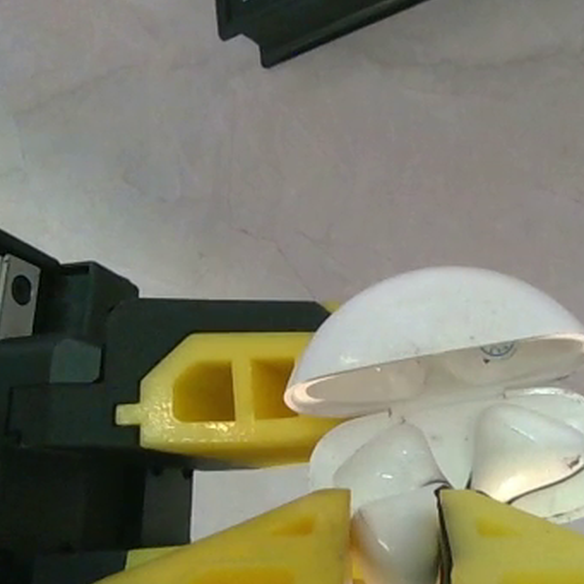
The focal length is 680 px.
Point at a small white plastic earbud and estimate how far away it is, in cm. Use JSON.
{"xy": [528, 451], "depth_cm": 9.7}
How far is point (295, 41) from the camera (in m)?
0.39
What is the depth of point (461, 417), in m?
0.10
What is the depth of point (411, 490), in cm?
9.6
